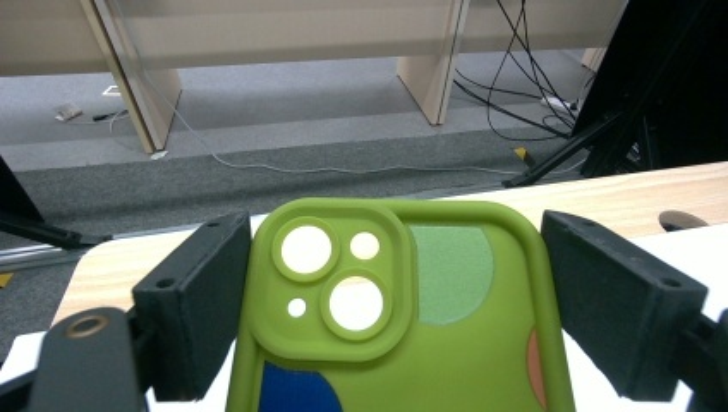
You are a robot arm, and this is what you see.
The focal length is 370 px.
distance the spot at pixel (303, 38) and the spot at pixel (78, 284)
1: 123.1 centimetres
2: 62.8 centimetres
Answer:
1
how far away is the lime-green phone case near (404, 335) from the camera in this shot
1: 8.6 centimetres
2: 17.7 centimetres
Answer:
1
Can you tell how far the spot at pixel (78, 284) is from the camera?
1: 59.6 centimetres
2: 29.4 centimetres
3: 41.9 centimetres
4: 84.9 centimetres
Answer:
2
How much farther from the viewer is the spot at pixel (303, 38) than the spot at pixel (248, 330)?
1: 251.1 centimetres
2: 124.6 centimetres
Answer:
2
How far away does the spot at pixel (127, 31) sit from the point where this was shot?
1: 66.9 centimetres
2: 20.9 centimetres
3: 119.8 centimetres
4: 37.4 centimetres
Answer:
3
